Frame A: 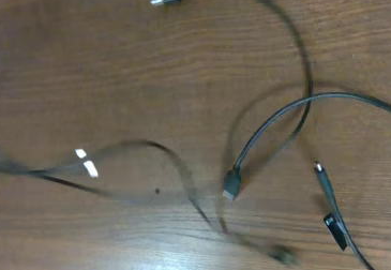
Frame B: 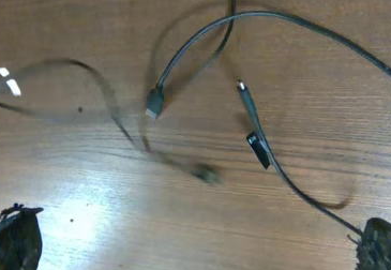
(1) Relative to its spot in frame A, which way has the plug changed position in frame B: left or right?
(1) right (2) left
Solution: 2
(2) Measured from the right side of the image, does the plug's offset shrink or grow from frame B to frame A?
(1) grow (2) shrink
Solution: 2
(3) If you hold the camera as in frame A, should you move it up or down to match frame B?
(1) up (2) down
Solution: 2
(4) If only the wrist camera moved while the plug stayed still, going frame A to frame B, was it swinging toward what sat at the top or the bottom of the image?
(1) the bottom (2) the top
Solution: 1
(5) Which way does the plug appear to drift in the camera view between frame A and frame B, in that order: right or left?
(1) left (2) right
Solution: 1
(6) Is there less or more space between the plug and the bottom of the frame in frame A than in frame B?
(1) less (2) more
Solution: 1
